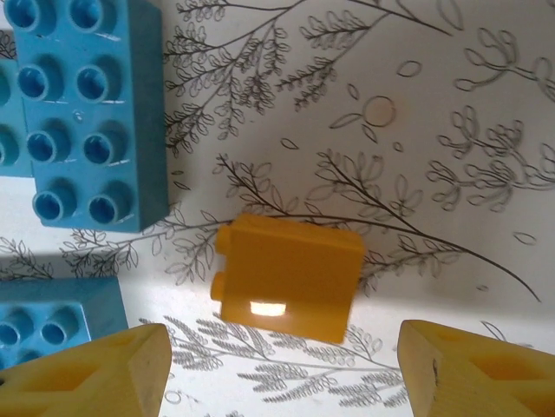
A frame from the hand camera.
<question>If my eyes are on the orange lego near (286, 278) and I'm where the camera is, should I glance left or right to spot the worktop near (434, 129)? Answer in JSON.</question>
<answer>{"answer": "right"}</answer>
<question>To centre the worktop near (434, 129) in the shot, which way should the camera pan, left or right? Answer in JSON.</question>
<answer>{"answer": "right"}</answer>
